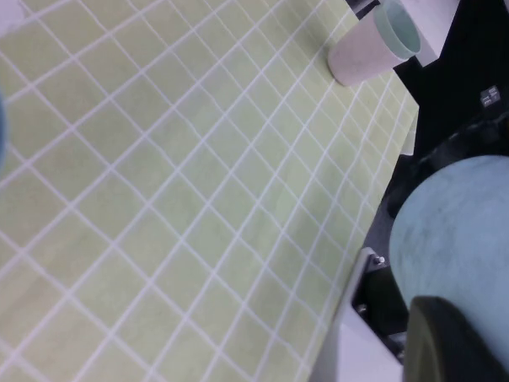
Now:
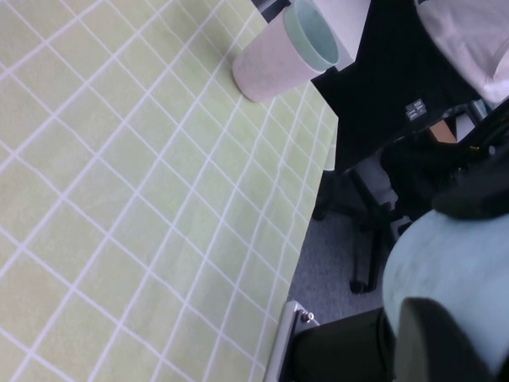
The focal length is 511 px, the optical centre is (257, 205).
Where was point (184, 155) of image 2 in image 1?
[286, 122]
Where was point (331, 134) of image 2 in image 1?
[411, 120]
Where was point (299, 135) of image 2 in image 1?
[381, 117]
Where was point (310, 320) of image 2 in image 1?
[381, 262]
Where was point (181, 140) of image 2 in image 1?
[284, 110]
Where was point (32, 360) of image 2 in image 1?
[182, 244]
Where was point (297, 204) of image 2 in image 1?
[376, 173]
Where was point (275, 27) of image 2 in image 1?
[365, 23]
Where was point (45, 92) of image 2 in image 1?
[192, 66]
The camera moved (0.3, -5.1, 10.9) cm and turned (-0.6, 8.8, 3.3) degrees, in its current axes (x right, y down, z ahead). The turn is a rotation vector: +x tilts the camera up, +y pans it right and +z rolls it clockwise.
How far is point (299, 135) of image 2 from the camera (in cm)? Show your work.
Match in image 1: (381, 117)
Lens distortion: small
Corrected for the turn = (381, 117) rotated by (0.6, -8.8, -3.3) degrees = (295, 109)
Disparity in y = 109 - 135 = -26 px
Pixels from centre = 109 - 205 = -96 px
Depth = (focal length * move down - pixels from centre * move ahead) / disparity = (511 * (-5.1) - (-96) * 10.9) / (-26) = (-2606.1 - (-1046.4)) / (-26) = -1559.7 / (-26) = 60.0 cm
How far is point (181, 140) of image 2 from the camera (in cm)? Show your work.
Match in image 1: (284, 110)
Lens distortion: small
Corrected for the turn = (284, 110) rotated by (0.6, -8.8, -3.3) degrees = (200, 105)
Disparity in y = 105 - 140 = -35 px
Pixels from centre = 105 - 205 = -100 px
Depth = (focal length * move down - pixels from centre * move ahead) / disparity = (511 * (-5.1) - (-100) * 10.9) / (-35) = (-2606.1 - (-1090)) / (-35) = -1516.1 / (-35) = 43.3 cm
